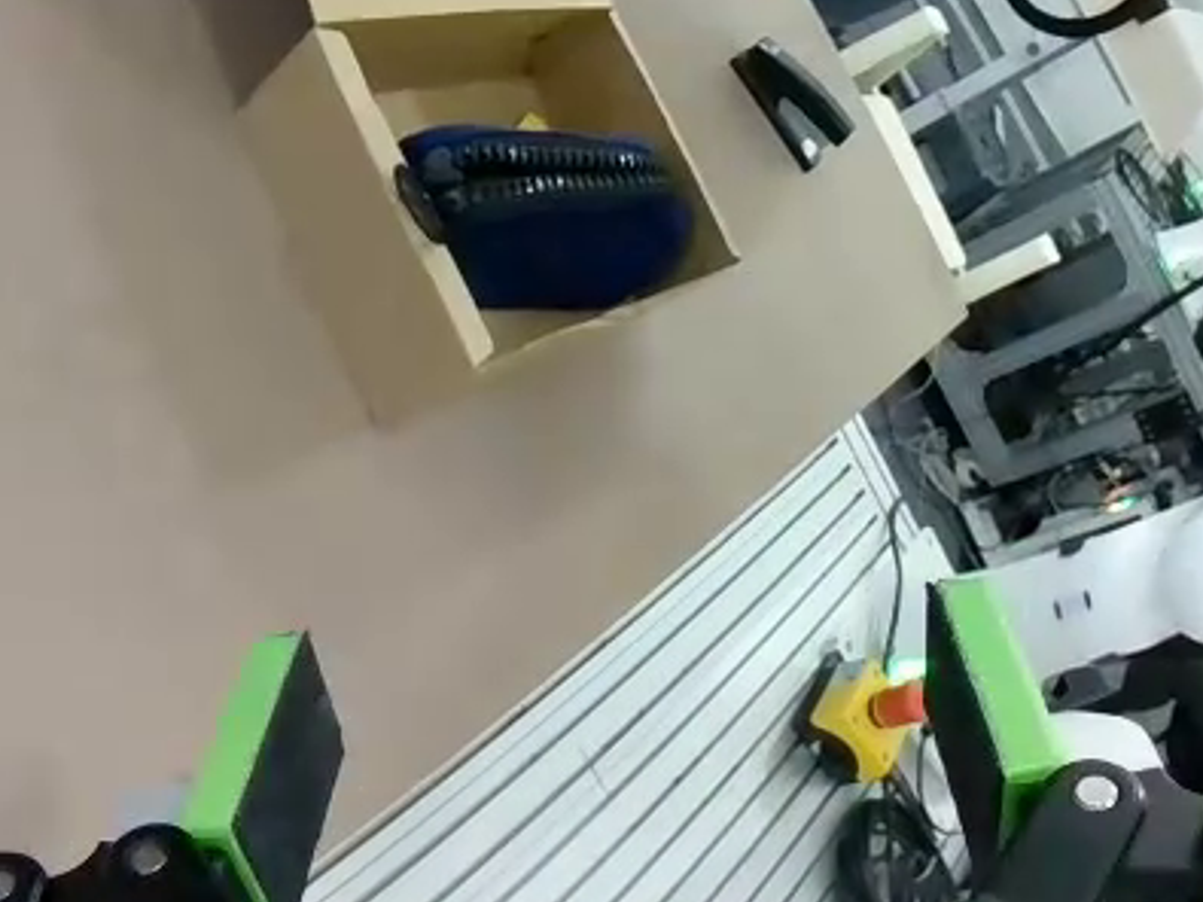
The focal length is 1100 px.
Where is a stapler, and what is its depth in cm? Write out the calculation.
Position in the image: (793, 102)
Edges: (746, 53), (827, 144)
Apparent size = √((827 − 746)² + (144 − 53)²) = 122 px
Real size ≈ 10.9 cm
Depth = focal length × real size ÷ apparent size = 1100 × 10.9 ÷ 122 = 98.3 cm
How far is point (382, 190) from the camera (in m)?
0.498
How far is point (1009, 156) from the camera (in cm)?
333.9
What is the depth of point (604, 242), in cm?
61.5
